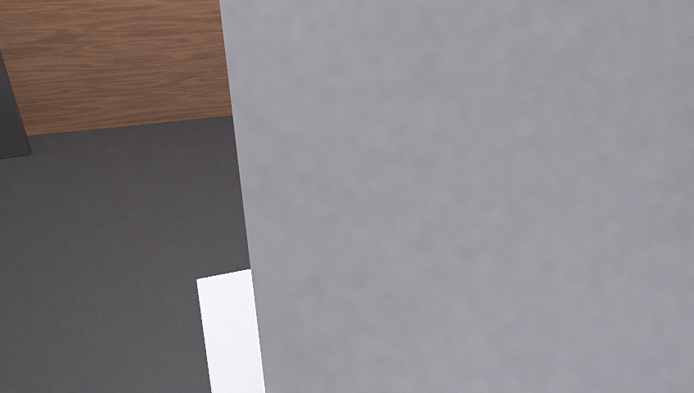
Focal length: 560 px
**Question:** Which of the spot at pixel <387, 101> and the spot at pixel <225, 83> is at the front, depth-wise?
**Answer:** The spot at pixel <387, 101>.

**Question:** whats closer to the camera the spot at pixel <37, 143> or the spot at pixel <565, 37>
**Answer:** Closer: the spot at pixel <565, 37>

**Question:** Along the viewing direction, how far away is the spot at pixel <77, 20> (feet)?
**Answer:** Close to 10.5 feet.

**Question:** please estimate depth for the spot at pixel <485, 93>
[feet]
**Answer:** Its depth is about 0.7 feet.

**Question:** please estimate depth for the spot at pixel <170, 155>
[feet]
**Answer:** That's 10.4 feet.

